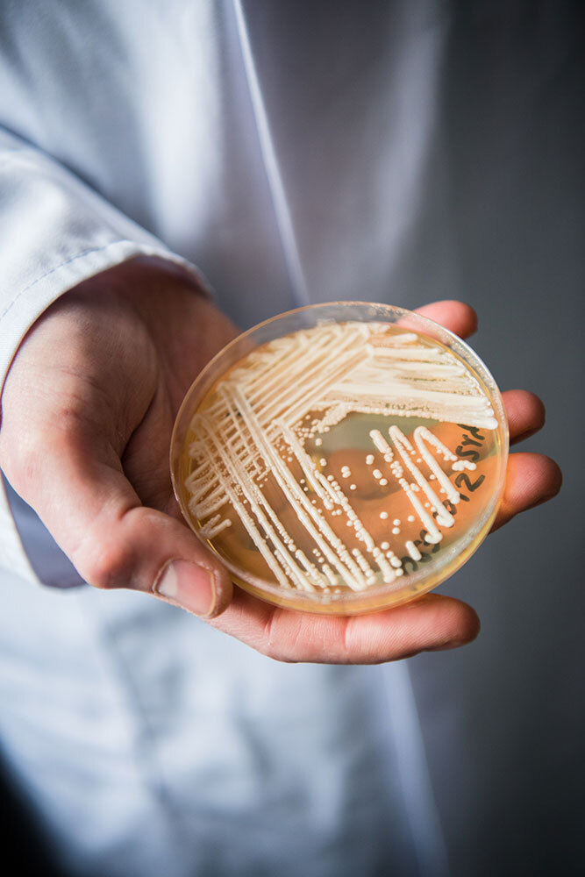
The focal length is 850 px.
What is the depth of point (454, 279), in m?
0.28
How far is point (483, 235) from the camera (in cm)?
27.2
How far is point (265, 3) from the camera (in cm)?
22.4
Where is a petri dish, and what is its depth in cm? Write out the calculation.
Pixel: (342, 457)
Edges: (174, 486), (505, 428)
Span in pixels = √((505 - 174)² + (486 - 428)²) = 336 px
True span ≈ 9.0 cm
Depth = focal length · true span / span in pixels = 850 · 9.0 / 336 = 22.8 cm
